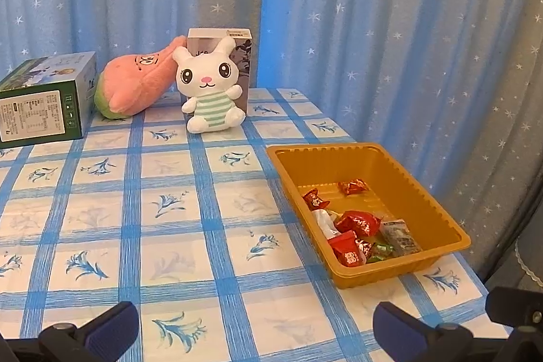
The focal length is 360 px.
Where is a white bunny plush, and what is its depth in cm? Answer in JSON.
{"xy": [208, 77], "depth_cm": 64.7}
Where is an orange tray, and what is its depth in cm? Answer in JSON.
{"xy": [395, 197], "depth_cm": 55.6}
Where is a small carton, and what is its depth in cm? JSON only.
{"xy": [42, 103], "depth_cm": 59.0}
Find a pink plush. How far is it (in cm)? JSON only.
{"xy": [133, 81], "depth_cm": 68.3}
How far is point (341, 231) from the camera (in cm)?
50.3
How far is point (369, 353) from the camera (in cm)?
36.2
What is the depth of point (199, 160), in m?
0.631
